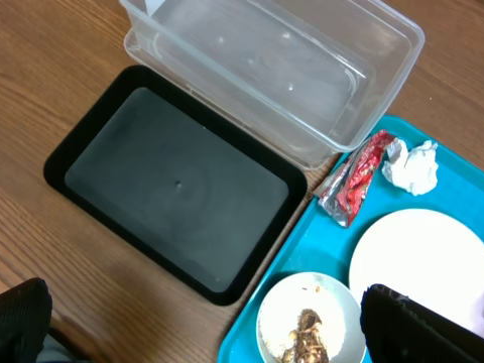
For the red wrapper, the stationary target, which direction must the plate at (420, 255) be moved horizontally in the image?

left

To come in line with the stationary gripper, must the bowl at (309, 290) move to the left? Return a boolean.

true

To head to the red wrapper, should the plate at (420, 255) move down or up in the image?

up

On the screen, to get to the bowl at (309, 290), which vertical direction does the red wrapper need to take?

down

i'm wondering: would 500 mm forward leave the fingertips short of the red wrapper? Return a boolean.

false

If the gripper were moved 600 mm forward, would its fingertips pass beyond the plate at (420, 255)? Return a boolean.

true

